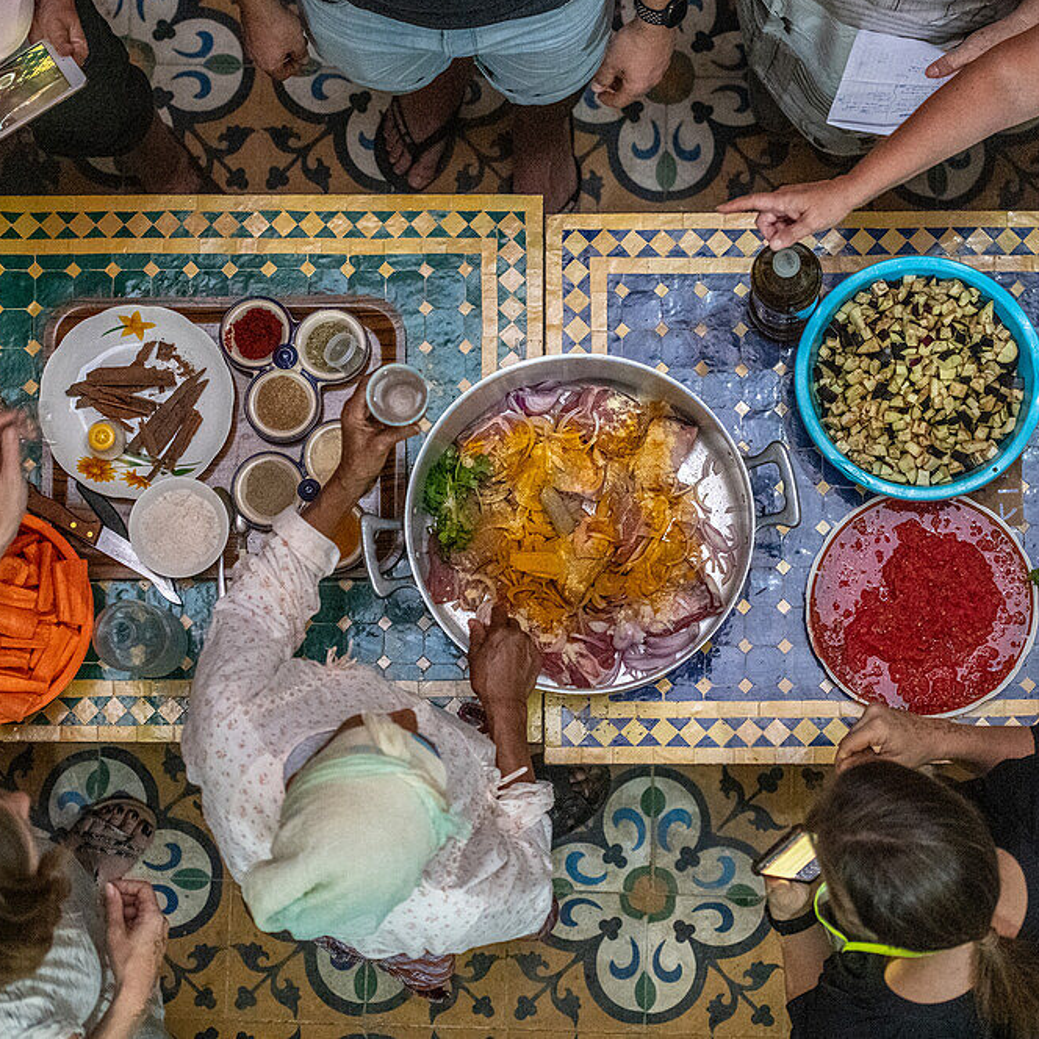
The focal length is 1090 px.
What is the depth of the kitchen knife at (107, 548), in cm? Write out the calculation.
Edges: (28, 497), (177, 595)
Real size parallel to the image plane ≈ 40.6 cm
Apparent size = √((177 − 28)² + (595 − 497)²) = 178 px
Distance = focal length × real size ÷ apparent size = 1090 × 40.6 ÷ 178 = 248.6 cm
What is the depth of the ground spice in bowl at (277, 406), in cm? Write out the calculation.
Edges: (244, 405), (318, 405)
Real size parallel to the image plane ≈ 16.9 cm
Apparent size = 318 − 244 = 74 px
Distance = focal length × real size ÷ apparent size = 1090 × 16.9 ÷ 74 = 248.9 cm
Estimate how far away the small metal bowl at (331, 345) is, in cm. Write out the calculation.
Edges: (295, 345), (368, 345)
Real size parallel to the image plane ≈ 17.1 cm
Apparent size = 368 − 295 = 73 px
Distance = focal length × real size ÷ apparent size = 1090 × 17.1 ÷ 73 = 255.3 cm
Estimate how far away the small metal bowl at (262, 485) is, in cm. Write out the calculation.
Edges: (237, 511), (293, 462)
Real size parallel to the image plane ≈ 16.9 cm
Apparent size = √((293 − 237)² + (511 − 462)²) = 74 px
Distance = focal length × real size ÷ apparent size = 1090 × 16.9 ÷ 74 = 248.9 cm
